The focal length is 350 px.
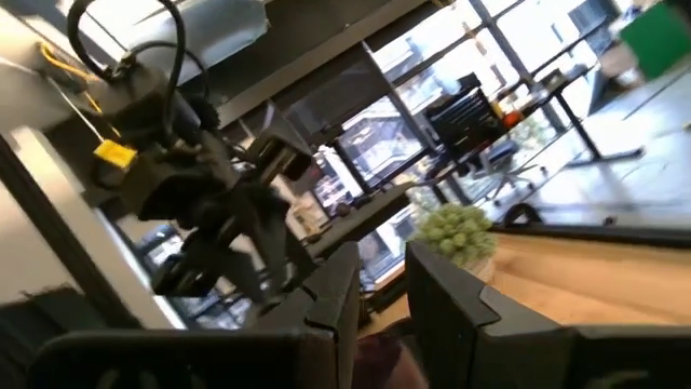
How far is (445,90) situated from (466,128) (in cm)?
139.3

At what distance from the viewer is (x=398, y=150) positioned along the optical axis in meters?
3.736

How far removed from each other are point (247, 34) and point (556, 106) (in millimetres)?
3023

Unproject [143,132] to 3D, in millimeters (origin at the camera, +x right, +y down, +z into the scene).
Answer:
(-175, -53, 291)

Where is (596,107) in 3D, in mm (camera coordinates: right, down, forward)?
(2591, -932, 3690)

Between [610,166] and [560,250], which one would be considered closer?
[560,250]

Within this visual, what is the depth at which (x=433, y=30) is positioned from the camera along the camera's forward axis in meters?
3.750

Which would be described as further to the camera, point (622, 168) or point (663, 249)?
point (622, 168)

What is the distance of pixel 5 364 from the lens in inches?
79.11

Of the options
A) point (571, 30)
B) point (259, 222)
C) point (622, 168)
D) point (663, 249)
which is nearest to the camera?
point (259, 222)

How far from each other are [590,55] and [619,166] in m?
1.969

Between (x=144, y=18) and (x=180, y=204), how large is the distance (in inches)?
90.41

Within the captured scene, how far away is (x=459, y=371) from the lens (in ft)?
0.220

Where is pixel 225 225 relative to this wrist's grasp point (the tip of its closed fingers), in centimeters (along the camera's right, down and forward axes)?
(-12.1, 0.8, 19.5)

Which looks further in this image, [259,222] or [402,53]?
[402,53]

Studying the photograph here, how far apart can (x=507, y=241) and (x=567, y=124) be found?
137.75 inches

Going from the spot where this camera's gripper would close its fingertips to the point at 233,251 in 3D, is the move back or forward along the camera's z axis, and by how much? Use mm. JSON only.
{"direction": "forward", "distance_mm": 196}

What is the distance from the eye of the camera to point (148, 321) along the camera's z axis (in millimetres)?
3101

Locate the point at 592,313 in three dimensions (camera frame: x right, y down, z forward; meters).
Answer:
(0.267, 0.132, 0.387)

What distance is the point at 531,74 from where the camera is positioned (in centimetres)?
376.1

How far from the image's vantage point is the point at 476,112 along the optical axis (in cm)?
256.6

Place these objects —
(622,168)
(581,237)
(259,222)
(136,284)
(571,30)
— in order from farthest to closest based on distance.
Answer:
(571,30), (136,284), (622,168), (581,237), (259,222)

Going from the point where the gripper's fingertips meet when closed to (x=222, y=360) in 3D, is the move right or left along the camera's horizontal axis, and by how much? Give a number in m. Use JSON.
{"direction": "left", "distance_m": 0.023}

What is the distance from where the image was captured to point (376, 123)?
3700 mm

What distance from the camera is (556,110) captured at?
11.567 ft

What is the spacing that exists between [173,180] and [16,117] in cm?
356.9

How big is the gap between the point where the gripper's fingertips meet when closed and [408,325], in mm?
530
